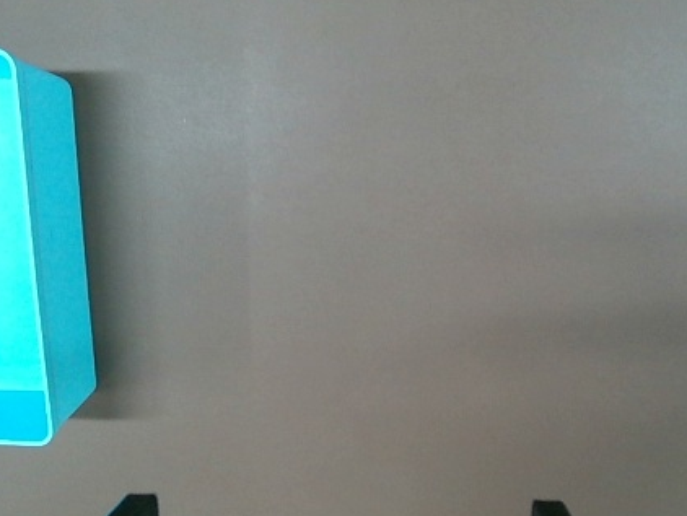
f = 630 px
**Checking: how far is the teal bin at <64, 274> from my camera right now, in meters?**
The depth is 0.577 m.

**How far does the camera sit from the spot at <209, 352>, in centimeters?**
Roughly 62.2 cm from the viewpoint.

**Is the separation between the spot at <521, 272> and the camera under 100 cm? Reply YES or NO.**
YES

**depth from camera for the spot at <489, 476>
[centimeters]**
I'd say 61.3 cm.

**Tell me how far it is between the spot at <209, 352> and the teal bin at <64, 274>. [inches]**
roughly 5.8 in

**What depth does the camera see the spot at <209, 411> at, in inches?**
It's roughly 24.9 in from the lens.

